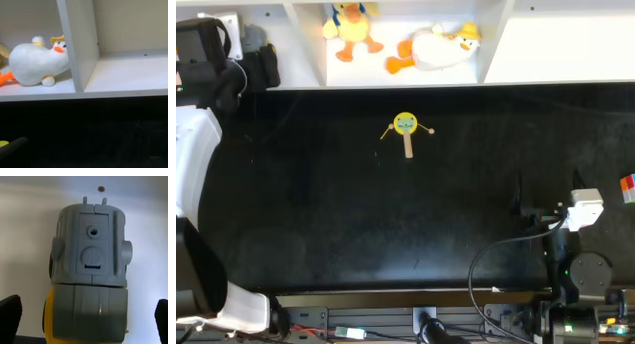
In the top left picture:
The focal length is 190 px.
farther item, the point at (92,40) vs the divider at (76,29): The point at (92,40).
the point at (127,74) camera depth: 14.0 in.
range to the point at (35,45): 14.4 in.
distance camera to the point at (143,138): 12.7 in.
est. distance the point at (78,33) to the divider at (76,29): 0.5 in.
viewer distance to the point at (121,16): 16.8 in.
